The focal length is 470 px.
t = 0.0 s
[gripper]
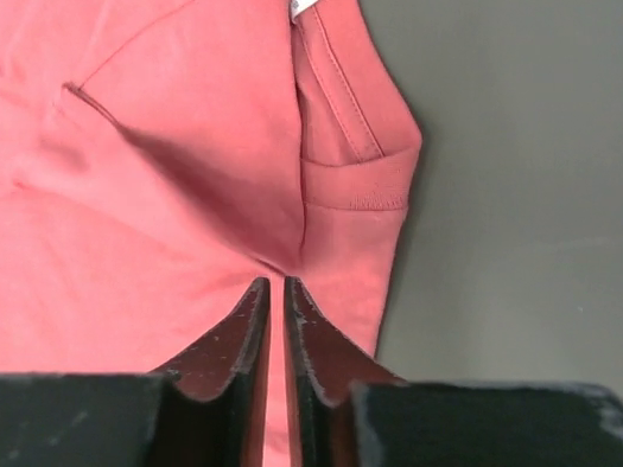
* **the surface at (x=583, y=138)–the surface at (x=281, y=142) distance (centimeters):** 12.1
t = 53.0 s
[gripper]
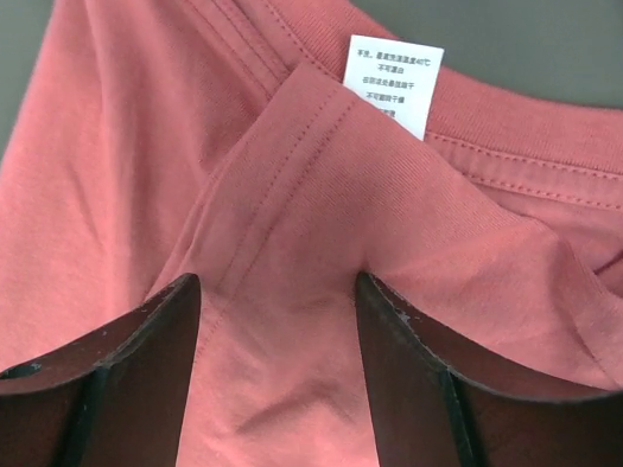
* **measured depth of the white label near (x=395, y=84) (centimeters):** 13.5
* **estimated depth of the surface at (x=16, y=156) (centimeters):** 15.7
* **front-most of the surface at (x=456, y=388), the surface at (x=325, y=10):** surface at (x=456, y=388)
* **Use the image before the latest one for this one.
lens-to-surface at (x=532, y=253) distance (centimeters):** 18.1
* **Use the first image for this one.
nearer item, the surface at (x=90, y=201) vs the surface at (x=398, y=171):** surface at (x=398, y=171)
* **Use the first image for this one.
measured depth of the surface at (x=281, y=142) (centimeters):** 21.6
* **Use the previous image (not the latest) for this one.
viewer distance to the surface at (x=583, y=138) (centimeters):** 16.9
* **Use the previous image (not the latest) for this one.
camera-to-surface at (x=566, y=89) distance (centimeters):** 16.9
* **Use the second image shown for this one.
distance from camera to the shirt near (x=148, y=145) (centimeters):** 14.8
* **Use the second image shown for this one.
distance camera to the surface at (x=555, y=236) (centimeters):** 13.9
